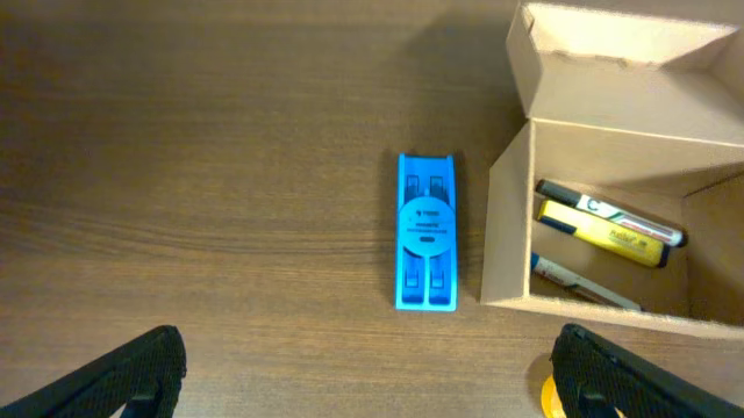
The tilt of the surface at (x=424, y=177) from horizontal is 9°.
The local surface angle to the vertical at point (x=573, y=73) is 63°.
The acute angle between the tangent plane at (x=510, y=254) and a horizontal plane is 89°.
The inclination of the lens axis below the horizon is 73°.
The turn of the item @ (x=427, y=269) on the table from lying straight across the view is 88°.
